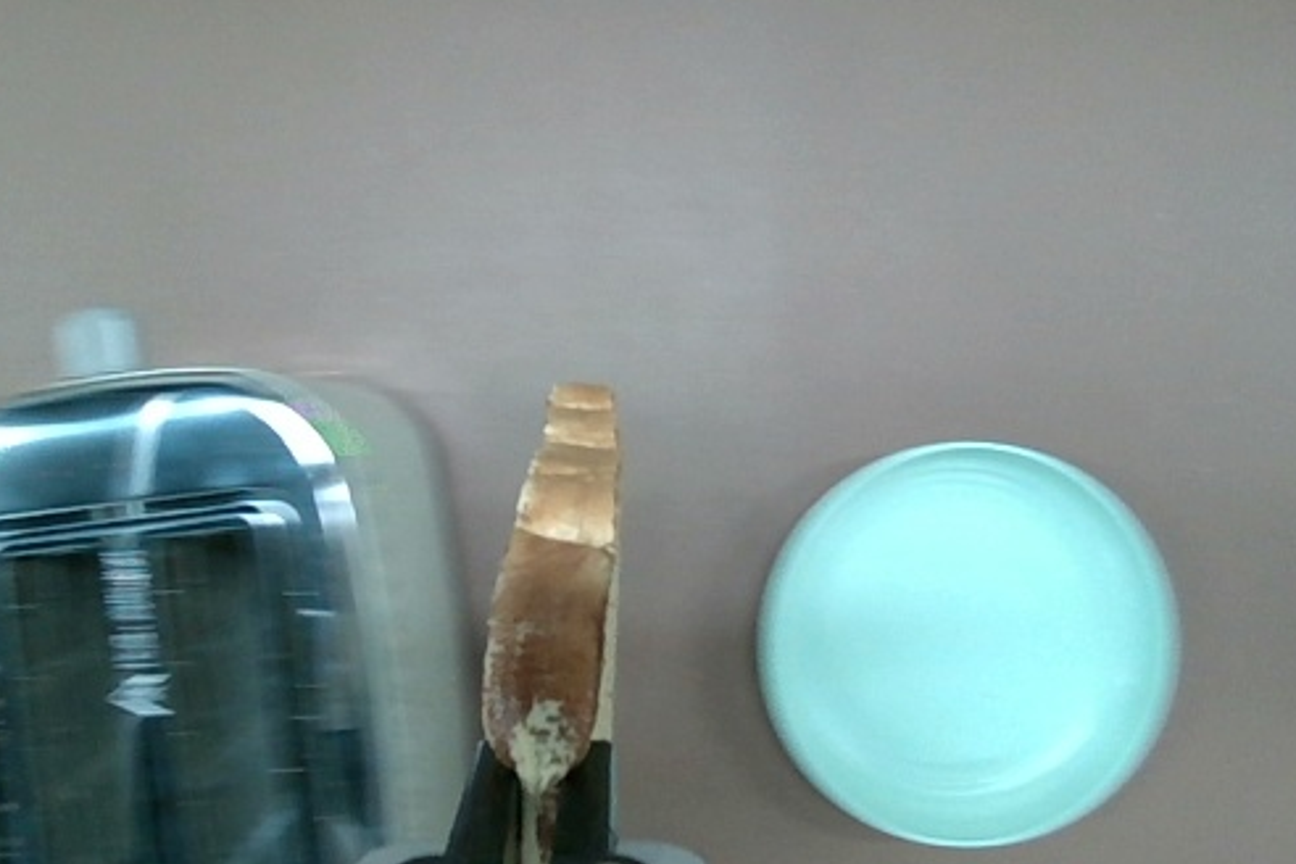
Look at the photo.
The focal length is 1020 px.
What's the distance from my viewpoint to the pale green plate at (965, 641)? 0.514 m
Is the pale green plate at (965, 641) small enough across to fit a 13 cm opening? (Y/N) N
